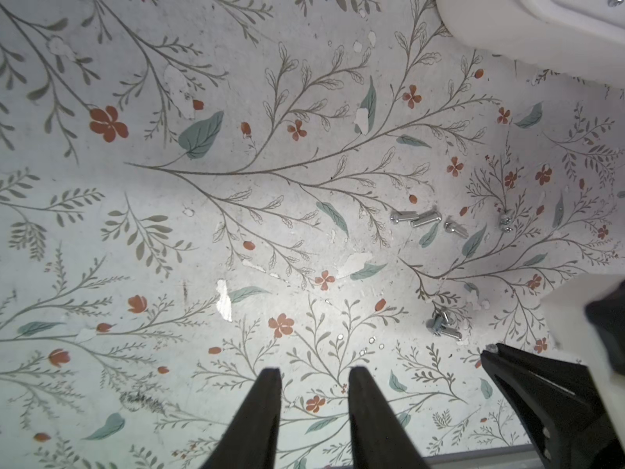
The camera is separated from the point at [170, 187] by 16.6 centimetres.
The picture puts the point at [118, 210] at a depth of 16.3 centimetres.
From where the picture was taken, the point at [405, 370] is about 23.4 centimetres away.
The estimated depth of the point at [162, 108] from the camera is 15.6 centimetres.
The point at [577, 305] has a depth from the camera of 11.6 centimetres.
